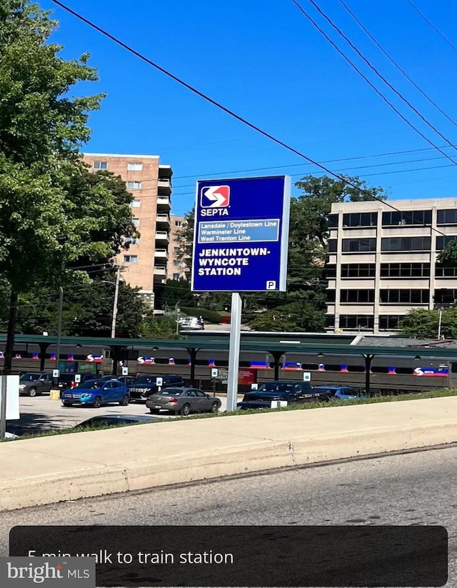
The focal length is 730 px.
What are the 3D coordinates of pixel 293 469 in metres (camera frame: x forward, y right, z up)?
(9.37, 0.84, -2.26)

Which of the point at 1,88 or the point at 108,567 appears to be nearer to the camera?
the point at 108,567

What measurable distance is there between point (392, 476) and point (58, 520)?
4254mm

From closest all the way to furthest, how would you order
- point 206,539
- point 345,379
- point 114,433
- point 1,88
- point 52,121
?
point 206,539
point 114,433
point 1,88
point 52,121
point 345,379

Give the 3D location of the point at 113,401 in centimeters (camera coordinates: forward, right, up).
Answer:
(4347, -685, -640)

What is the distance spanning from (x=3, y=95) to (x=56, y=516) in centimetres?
1139

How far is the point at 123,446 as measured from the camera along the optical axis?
381 inches

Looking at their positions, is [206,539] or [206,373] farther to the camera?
[206,373]

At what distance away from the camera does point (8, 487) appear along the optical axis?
7215 millimetres

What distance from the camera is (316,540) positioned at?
245 inches

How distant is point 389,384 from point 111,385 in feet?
59.3

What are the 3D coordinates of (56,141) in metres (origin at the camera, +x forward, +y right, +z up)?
(18.80, -4.46, 3.95)

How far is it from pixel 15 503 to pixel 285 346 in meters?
40.3

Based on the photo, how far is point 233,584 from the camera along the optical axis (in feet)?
17.0

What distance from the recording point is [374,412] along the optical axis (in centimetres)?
1403

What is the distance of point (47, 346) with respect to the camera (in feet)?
188

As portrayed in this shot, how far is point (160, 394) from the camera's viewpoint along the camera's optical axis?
3591 centimetres

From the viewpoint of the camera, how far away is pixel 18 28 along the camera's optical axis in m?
19.2

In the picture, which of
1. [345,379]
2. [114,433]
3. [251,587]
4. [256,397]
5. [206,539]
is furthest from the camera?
[345,379]

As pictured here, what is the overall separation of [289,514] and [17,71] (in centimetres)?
1273

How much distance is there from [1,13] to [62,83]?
2397 mm

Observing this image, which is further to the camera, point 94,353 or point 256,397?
point 94,353

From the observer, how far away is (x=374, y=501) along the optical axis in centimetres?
767
